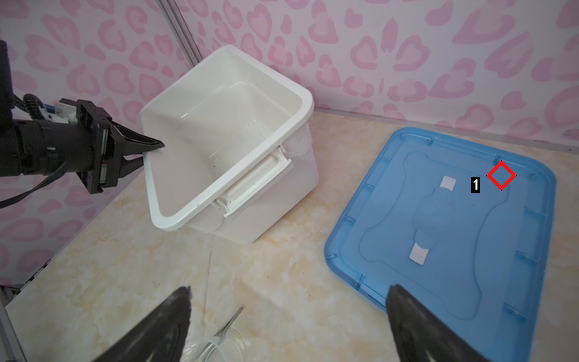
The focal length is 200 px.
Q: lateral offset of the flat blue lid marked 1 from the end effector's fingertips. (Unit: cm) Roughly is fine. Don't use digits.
thirty-seven centimetres to the right

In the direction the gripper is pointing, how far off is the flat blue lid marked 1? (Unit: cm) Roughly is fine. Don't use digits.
twenty-five centimetres

